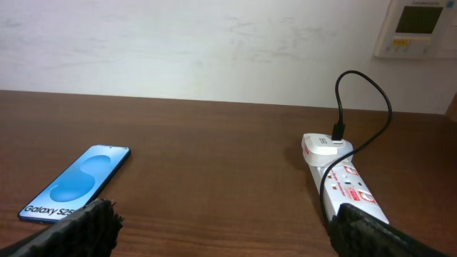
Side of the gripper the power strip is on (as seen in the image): right
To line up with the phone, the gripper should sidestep left.
